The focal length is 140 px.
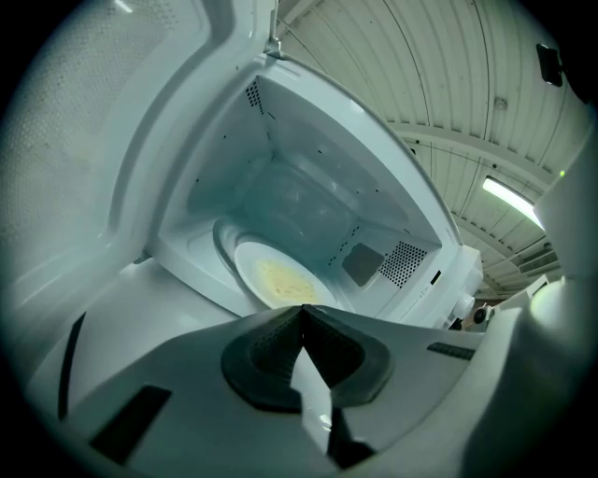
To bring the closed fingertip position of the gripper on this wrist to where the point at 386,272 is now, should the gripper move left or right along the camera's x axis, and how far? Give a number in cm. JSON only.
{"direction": "right", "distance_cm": 13.2}

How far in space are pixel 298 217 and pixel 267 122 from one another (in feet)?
0.775

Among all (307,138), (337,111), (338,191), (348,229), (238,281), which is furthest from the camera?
(348,229)

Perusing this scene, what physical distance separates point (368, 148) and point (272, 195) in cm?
27.6

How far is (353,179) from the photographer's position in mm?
226

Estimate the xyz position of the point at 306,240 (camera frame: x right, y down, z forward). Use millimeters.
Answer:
(18, 8, 387)

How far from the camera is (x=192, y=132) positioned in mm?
81

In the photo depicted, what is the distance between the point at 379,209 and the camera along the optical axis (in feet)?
0.779

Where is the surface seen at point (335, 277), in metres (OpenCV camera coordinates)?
(0.085, 0.094, 0.316)

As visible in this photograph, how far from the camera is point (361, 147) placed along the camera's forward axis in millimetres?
107

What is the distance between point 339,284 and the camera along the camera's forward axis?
28.8 cm

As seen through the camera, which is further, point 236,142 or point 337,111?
point 236,142

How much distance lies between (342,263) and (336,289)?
69mm

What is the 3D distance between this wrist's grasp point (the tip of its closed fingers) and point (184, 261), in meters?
0.121

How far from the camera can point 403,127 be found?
1409 mm

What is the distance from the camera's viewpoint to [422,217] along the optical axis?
0.127m

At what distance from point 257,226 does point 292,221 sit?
94 mm

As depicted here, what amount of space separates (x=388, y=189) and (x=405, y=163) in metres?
0.035

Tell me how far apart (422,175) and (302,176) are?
0.891 feet

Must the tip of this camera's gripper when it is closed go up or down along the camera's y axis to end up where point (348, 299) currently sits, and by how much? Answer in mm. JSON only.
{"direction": "down", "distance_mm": 59}

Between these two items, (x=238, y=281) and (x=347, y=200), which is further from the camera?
(x=347, y=200)

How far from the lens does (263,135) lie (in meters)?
0.191

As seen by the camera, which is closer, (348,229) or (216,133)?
(216,133)

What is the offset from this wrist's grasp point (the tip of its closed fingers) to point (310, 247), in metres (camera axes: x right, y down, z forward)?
(0.024, -0.024, 0.283)

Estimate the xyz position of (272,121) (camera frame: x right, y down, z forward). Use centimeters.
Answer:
(-3.6, -15.3, 15.4)

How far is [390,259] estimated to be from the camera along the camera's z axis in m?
0.212

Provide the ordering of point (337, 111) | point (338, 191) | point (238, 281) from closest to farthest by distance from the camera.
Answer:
1. point (337, 111)
2. point (238, 281)
3. point (338, 191)
